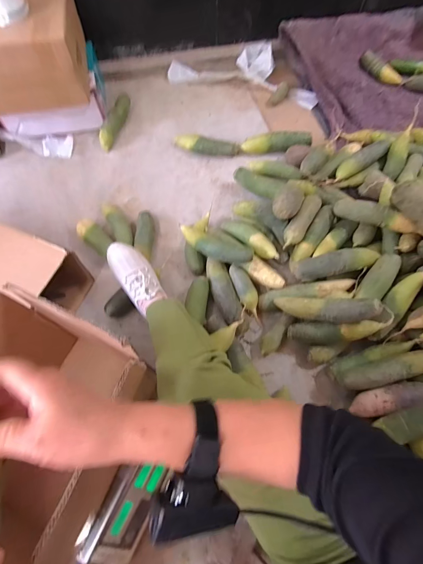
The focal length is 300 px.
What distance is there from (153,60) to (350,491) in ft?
4.979

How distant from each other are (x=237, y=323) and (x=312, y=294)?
221 millimetres

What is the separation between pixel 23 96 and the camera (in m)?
0.878

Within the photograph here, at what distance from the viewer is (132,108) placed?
1.152 m

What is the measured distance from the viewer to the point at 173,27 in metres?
1.238

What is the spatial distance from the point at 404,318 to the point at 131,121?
1117 mm

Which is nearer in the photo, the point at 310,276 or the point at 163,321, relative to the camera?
the point at 163,321

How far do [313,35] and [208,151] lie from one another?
2.332 ft

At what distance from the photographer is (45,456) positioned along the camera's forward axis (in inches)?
8.69

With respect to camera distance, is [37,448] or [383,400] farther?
[383,400]

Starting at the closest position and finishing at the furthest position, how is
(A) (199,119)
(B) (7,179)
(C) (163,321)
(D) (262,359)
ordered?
(C) (163,321)
(D) (262,359)
(B) (7,179)
(A) (199,119)

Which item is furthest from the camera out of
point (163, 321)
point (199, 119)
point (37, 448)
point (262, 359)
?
point (199, 119)

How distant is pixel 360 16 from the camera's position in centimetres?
123.1

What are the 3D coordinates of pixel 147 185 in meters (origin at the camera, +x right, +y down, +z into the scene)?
(-0.218, -0.331, 1.018)

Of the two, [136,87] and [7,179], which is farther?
[136,87]

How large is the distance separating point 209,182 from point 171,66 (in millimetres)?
616

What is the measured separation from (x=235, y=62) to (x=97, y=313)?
115.4 centimetres

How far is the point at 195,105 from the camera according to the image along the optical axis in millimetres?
1179

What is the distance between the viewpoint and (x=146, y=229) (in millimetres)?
882

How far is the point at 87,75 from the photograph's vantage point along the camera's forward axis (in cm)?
97.0

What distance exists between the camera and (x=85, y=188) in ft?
3.335

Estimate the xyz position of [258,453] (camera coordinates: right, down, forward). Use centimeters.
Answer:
(3.9, 14.1, 24.5)

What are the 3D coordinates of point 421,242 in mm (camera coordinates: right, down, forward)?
(533, -101, 755)
